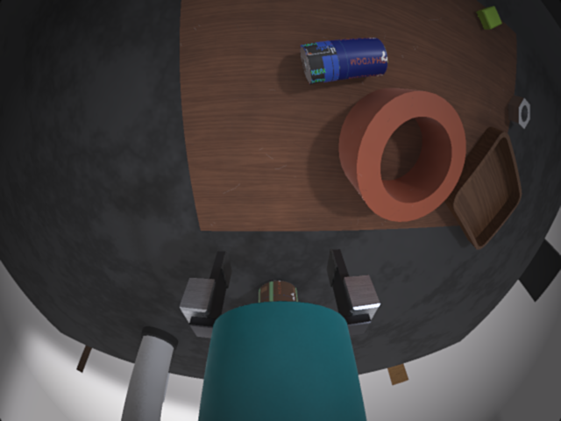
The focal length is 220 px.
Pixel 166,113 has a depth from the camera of 165 millimetres.
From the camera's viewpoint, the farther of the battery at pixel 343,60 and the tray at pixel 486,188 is the tray.
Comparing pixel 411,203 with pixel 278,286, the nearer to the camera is pixel 411,203.
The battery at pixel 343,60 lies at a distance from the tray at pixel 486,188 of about 281 millimetres.
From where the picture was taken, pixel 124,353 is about 512 millimetres away.
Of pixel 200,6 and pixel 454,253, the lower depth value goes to pixel 200,6.
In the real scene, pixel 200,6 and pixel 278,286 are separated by 314 millimetres, point to point.
